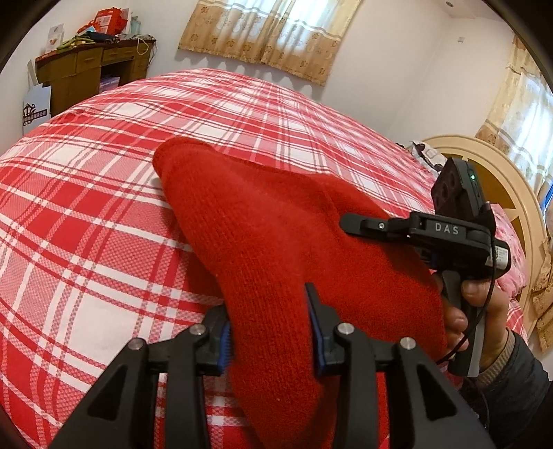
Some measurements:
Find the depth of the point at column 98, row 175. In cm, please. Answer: 16 centimeters
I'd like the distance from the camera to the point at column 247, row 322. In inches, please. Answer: 3 inches
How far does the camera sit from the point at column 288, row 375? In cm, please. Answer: 7 centimeters
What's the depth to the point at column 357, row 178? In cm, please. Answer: 40 centimeters
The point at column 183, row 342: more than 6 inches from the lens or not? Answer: no
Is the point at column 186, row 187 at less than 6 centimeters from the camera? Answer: no
